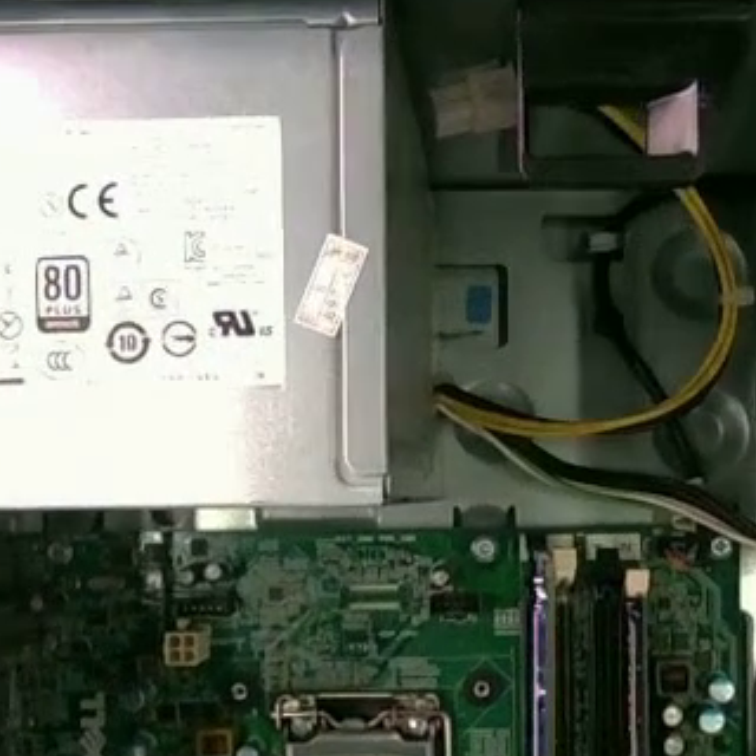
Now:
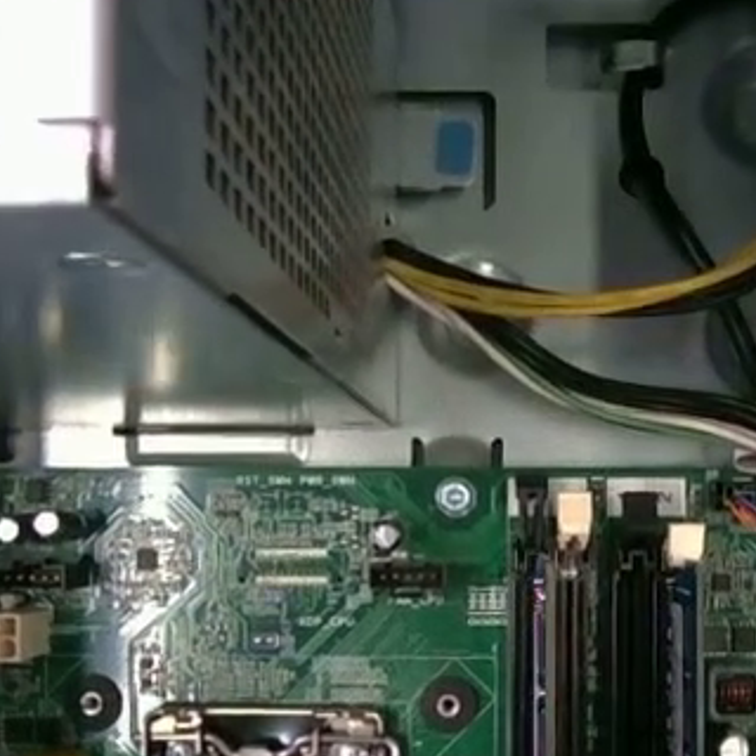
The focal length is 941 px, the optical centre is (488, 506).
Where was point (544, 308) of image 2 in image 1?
[545, 431]
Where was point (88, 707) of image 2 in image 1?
[237, 694]
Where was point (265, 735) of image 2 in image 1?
[359, 711]
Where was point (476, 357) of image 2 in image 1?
[497, 455]
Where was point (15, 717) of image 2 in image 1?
[187, 701]
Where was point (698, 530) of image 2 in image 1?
[645, 574]
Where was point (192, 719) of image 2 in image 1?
[309, 701]
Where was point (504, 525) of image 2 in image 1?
[517, 568]
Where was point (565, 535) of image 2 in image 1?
[559, 577]
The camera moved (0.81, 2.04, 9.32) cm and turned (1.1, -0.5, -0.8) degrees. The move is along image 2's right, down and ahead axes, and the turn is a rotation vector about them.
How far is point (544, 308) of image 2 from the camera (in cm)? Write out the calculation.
Same point in image 1: (545, 431)
Lens distortion: small
Without the rotation = (545, 431) rotated by (-1.1, 0.5, 0.8) degrees = (554, 450)
Disparity in y = 450 - 308 = 142 px
Pixels from centre = 450 - 506 = -56 px
Depth = (focal length × move down - pixels from centre × move ahead) / disparity = (941 × 2.04 - (-56) × 9.32) / 142 = (1919.64 - (-521.92)) / 142 = 2441.56 / 142 = 17.2 cm
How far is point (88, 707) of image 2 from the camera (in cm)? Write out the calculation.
Same point in image 1: (237, 694)
Lens distortion: small
Without the rotation = (237, 694) rotated by (-1.1, 0.5, 0.8) degrees = (242, 709)
Disparity in x = 242 - 88 = 154 px
Pixels from centre = 242 - 488 = -246 px
Depth = (focal length × move right - pixels from centre × move ahead) / disparity = (941 × 0.81 - (-246) × 9.32) / 154 = (762.21 - (-2292.72)) / 154 = 3054.93 / 154 = 19.8 cm
